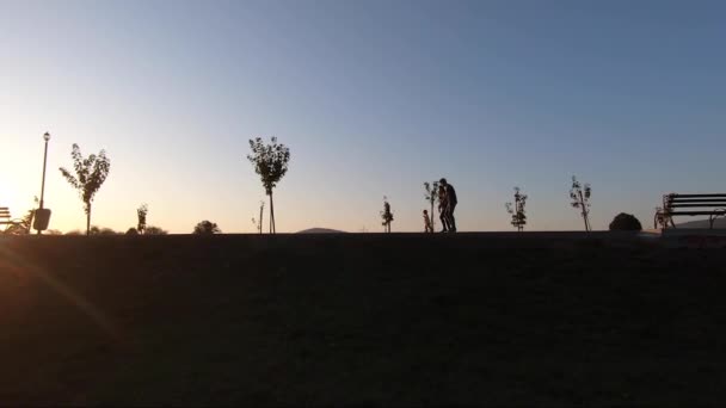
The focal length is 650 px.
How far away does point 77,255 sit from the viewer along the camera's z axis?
13977 millimetres

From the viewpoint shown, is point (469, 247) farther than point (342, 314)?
Yes

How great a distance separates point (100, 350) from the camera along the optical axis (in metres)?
8.90

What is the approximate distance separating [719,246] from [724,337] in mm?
5764

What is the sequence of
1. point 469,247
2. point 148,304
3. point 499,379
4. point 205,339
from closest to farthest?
point 499,379
point 205,339
point 148,304
point 469,247

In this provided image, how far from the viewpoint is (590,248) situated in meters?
14.1

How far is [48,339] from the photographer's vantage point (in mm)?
9438

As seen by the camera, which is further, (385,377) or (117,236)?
(117,236)

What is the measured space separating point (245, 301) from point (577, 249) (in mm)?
7405

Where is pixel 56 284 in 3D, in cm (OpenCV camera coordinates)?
(-565, 149, 1195)

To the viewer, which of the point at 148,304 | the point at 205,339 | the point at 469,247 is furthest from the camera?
the point at 469,247

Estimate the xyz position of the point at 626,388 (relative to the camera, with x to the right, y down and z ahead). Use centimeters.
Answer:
(300, 210, 738)

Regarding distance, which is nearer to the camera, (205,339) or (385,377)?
(385,377)

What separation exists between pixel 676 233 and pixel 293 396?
11311 millimetres

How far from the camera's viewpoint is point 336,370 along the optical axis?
788 cm

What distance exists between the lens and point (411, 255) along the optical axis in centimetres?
1355

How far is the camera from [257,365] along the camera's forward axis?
8.10 metres

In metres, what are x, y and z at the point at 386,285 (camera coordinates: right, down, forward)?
(0.41, 1.44, 11.38)

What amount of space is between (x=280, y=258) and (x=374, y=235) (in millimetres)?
2760

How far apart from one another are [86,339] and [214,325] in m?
1.81

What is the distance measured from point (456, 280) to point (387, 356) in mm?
3711

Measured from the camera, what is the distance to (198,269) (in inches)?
497

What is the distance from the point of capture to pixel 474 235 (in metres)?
15.8
